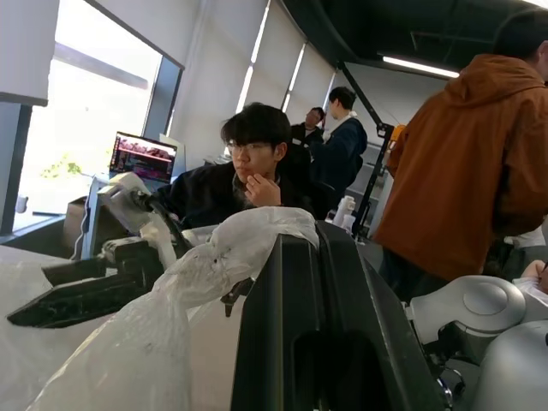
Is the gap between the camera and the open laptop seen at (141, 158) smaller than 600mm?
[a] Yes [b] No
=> [b]
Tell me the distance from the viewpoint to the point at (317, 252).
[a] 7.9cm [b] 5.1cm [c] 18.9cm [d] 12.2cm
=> [a]
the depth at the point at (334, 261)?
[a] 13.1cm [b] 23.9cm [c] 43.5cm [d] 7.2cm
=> [d]
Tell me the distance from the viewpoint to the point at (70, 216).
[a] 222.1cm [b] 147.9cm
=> [b]
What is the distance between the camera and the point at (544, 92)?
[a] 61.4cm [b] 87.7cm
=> [b]
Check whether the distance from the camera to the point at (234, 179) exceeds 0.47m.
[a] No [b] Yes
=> [b]
